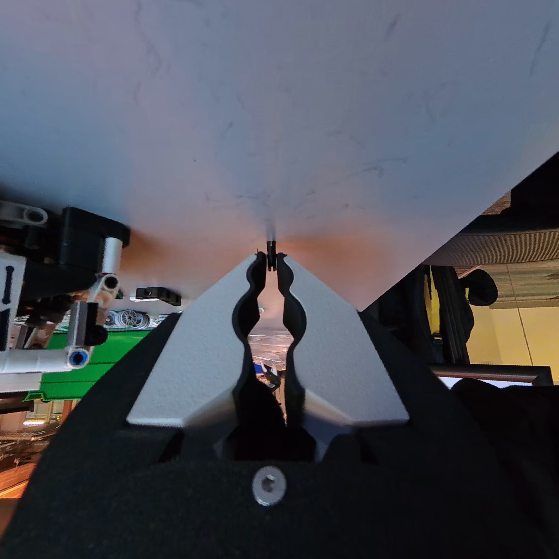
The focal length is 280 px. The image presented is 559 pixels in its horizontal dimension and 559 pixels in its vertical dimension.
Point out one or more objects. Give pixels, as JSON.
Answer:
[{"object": "small black pin", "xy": [271, 250]}]

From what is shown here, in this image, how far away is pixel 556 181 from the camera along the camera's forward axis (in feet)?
0.95

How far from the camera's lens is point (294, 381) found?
0.07 metres

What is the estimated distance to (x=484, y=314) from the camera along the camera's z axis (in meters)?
3.62

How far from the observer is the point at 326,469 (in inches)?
2.01

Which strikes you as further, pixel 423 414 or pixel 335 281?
pixel 335 281

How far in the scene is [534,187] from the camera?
0.30 metres

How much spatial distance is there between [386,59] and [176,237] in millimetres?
112

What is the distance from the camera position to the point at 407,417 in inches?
2.55

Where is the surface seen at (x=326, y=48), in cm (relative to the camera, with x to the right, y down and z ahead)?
(1.0, -4.9, 6.2)

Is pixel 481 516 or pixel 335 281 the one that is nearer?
pixel 481 516

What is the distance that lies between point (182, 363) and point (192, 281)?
147mm

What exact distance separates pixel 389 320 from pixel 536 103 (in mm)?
1029

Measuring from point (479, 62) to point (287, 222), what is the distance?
8.2 centimetres

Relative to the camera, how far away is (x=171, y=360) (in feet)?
0.25

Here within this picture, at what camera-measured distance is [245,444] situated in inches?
5.37

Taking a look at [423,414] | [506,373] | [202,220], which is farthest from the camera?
[506,373]

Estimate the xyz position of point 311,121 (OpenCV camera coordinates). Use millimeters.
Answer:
(9, -44, 80)
